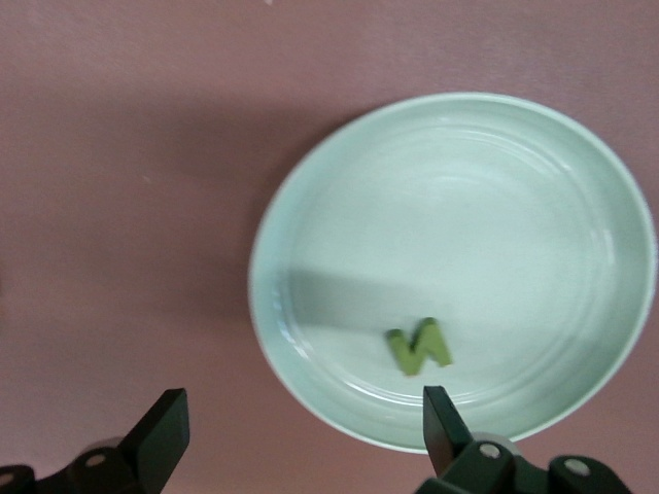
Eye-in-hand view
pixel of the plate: x=484, y=195
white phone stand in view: No.
